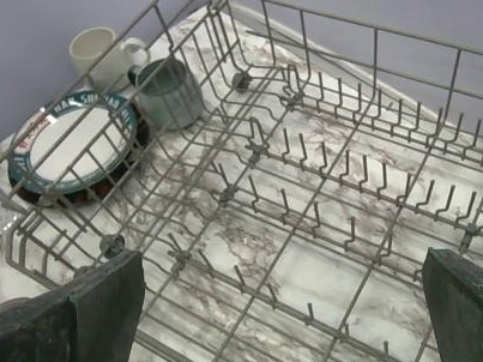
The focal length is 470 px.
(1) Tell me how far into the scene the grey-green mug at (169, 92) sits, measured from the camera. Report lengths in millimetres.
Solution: 685
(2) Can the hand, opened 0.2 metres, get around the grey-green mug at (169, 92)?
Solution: yes
